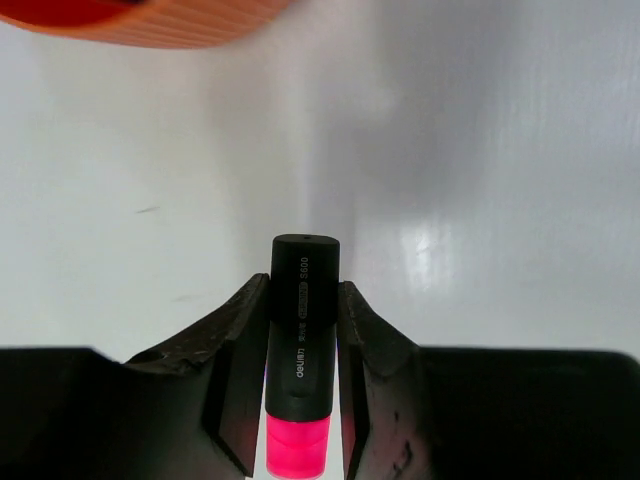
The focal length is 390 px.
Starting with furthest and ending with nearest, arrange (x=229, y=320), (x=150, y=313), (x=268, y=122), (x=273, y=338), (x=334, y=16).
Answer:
(x=150, y=313), (x=268, y=122), (x=334, y=16), (x=273, y=338), (x=229, y=320)

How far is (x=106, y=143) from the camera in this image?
228mm

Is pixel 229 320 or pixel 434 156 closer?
pixel 229 320

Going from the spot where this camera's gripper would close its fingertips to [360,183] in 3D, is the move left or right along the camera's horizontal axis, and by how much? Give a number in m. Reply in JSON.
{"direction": "right", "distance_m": 0.027}

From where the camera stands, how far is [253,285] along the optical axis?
0.133m

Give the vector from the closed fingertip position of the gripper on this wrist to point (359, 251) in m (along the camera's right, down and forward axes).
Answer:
(0.028, -0.012, 0.069)

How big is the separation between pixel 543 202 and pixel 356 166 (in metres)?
0.092

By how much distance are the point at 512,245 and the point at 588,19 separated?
4.00 inches

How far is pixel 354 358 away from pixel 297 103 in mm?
152

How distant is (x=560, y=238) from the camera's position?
7.58 inches

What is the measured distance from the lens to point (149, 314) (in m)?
0.269

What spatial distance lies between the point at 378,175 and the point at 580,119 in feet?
0.304

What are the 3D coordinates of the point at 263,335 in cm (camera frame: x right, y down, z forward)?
(-1.7, 2.8, 12.1)

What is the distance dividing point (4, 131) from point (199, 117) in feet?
0.439

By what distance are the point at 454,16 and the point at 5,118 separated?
0.260 m

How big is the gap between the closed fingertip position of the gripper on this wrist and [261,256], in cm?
8.9

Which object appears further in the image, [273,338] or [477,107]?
[477,107]

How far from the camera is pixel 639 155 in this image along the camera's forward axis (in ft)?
0.566

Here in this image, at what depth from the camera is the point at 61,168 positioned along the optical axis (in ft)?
0.791

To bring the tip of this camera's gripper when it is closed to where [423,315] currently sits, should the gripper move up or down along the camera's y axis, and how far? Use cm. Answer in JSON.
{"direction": "down", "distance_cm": 2.4}

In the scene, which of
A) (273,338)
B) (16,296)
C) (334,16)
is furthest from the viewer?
(16,296)

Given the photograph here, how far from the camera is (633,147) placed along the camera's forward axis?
0.172 meters

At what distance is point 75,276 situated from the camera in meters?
0.271

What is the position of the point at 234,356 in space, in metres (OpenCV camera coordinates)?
(-0.017, 0.023, 0.079)

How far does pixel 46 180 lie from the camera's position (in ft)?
0.810

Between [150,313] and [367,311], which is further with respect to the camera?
[150,313]

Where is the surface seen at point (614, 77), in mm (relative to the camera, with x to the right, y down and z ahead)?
(124, -70, 164)
